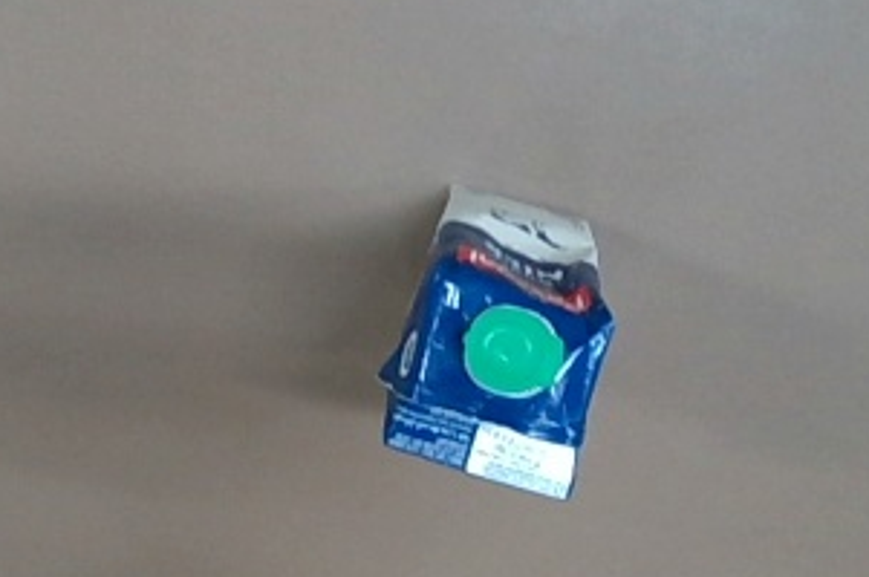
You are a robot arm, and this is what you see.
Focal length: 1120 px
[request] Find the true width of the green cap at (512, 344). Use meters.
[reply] About 0.035 meters.
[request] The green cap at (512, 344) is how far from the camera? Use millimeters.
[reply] About 407 millimeters from the camera.
